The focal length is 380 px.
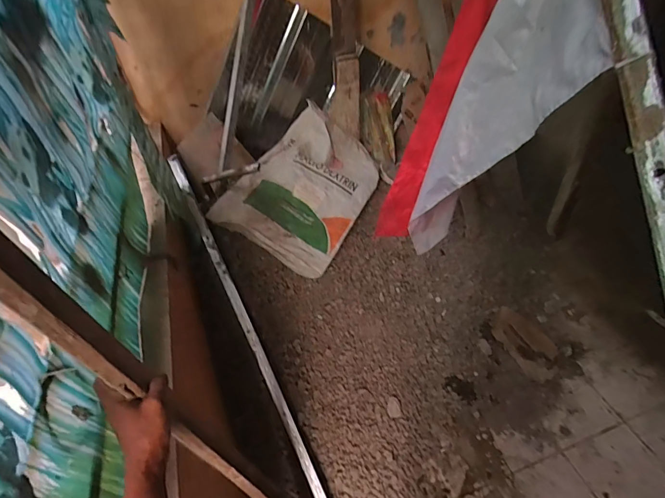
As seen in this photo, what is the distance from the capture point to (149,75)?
1.611 metres

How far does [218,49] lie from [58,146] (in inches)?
41.06

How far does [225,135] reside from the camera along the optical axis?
5.100 ft

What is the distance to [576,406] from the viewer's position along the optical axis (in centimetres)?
146.3

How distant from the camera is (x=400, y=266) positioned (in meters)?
1.720

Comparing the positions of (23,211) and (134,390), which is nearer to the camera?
(134,390)

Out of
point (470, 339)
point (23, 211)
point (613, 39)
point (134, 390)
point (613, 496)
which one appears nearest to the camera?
point (613, 39)

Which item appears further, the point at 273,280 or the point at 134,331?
the point at 273,280

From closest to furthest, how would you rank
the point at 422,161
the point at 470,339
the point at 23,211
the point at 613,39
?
1. the point at 613,39
2. the point at 23,211
3. the point at 422,161
4. the point at 470,339

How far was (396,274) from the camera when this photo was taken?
1.683 metres

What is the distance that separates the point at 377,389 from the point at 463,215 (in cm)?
89.3

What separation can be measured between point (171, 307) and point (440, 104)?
781mm

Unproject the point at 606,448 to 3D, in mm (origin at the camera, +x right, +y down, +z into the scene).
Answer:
(969, 707, 1339)

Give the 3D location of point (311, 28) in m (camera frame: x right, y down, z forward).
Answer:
(-0.096, -0.990, 1.693)

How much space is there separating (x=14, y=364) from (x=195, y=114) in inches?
58.89

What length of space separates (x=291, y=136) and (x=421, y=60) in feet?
2.665

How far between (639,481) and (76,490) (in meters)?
1.627

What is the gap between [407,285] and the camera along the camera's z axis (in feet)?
5.518

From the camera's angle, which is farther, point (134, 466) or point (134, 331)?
point (134, 331)

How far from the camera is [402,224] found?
952 millimetres

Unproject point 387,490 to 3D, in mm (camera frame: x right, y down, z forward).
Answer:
(189, 836, 1310)

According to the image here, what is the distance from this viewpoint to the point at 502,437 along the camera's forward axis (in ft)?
4.657

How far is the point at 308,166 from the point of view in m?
1.567
